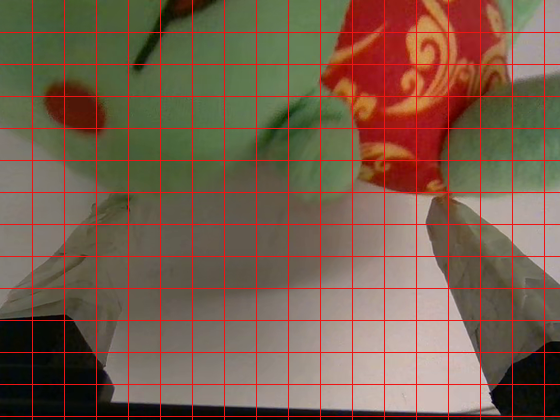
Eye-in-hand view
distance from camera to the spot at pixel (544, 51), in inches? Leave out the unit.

6.7

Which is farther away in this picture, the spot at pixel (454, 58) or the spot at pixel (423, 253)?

spot at pixel (423, 253)

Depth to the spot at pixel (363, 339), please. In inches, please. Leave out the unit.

5.5

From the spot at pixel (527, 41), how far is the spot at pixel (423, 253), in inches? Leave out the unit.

4.1

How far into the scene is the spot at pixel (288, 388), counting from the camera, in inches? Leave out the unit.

5.2

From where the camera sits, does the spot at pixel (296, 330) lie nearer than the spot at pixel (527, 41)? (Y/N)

Y

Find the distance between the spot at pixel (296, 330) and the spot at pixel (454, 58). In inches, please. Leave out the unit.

3.8

